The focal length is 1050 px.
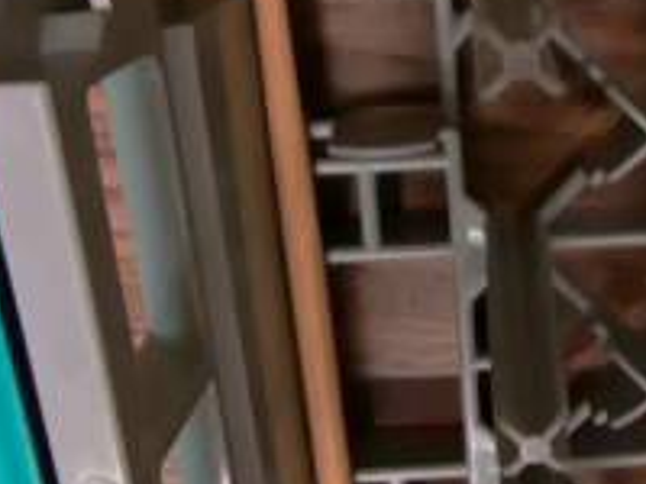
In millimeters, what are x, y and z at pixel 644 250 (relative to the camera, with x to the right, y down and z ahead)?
(68, 2, 213)

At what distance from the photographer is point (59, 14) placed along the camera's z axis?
136mm

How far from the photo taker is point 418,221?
8.42 inches

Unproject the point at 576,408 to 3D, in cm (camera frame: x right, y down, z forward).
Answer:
(5.5, 3.6, 22.1)

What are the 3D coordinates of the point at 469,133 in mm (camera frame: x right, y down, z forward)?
(31, -22, 214)

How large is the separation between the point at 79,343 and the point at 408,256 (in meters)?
0.09

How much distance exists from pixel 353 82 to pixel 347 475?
8.3 cm

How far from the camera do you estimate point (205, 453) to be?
0.18 m

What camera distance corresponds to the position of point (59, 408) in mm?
136

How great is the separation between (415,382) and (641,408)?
51 millimetres

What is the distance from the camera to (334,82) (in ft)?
0.70

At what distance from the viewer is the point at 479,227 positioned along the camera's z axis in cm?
20.6

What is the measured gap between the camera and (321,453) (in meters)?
0.22

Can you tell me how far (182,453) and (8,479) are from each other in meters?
0.09

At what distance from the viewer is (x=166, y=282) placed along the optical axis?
0.17 m

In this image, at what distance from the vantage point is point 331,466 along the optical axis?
0.22 meters
